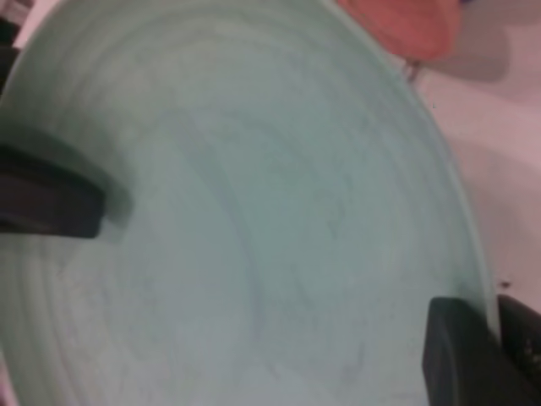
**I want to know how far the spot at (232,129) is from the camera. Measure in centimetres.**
Approximately 16.2 centimetres.

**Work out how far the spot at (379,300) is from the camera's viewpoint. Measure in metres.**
0.141 metres from the camera.

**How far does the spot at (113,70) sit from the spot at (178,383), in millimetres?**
It's about 111 millimetres.

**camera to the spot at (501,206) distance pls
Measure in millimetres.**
Roughly 292 millimetres from the viewpoint.

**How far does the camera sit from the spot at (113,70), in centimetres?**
The depth is 17.9 centimetres.

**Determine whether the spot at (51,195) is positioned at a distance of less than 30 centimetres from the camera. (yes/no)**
yes

